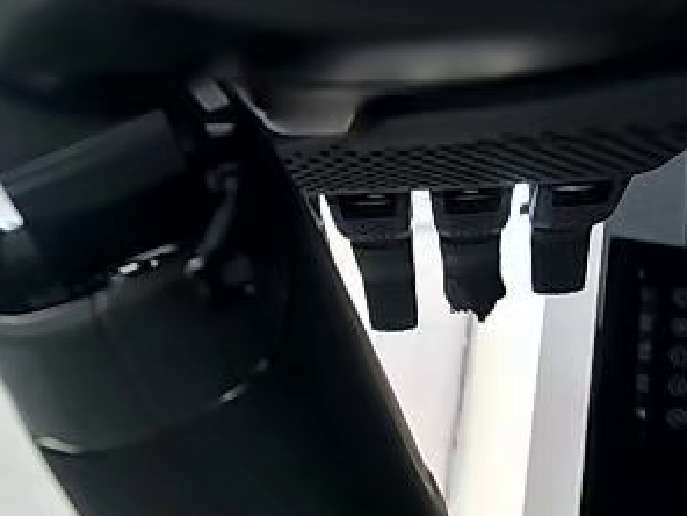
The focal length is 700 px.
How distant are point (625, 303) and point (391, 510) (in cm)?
51.4

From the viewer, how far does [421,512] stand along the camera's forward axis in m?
0.07

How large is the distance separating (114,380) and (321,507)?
22mm

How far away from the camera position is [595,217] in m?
0.14

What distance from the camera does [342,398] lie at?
66 mm

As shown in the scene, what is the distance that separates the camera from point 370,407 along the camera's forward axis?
0.07m

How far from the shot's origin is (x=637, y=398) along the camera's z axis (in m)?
0.50

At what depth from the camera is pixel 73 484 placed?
2.41 inches

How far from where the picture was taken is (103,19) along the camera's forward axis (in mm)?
51

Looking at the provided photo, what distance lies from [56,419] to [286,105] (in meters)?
0.03

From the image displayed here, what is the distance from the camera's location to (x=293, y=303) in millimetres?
62

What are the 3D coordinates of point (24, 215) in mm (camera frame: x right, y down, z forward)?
(-25, -3, 57)

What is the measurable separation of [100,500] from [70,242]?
23 mm

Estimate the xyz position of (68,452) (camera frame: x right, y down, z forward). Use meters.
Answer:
(-0.024, 0.017, 0.060)

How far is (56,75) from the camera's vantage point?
0.06 m

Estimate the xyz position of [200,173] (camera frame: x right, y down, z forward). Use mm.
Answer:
(-12, -7, 59)

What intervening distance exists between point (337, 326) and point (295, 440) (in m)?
0.01
